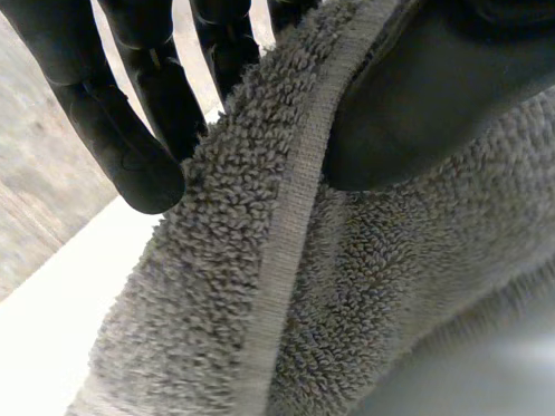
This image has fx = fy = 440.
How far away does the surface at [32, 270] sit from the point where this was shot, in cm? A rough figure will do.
61 centimetres
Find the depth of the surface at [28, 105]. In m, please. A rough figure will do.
0.61 metres
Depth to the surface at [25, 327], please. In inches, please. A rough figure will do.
20 inches
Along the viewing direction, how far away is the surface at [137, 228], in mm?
564 millimetres
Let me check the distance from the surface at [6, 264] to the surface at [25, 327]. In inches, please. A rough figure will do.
5 inches
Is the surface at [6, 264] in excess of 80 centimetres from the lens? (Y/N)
N
